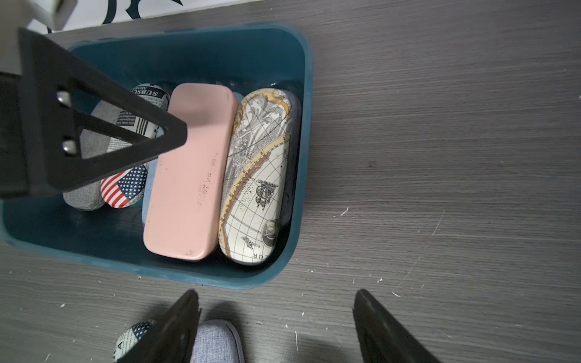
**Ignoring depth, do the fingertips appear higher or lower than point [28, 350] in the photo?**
higher

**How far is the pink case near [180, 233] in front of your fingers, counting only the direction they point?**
8.8 centimetres

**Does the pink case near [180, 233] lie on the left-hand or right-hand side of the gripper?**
left

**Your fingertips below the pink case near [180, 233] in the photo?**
yes

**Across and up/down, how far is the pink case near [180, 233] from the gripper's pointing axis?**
9.5 centimetres left; 3.7 centimetres down

